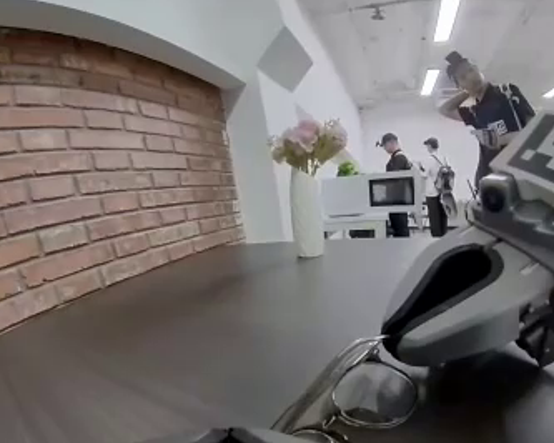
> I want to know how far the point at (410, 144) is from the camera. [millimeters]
Approximately 5567 mm
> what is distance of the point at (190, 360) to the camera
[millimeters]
Approximately 194 mm
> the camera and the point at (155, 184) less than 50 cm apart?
No
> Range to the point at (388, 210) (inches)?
Approximately 64.7 in
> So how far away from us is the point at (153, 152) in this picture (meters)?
Approximately 0.774 m
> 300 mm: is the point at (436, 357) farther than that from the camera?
No
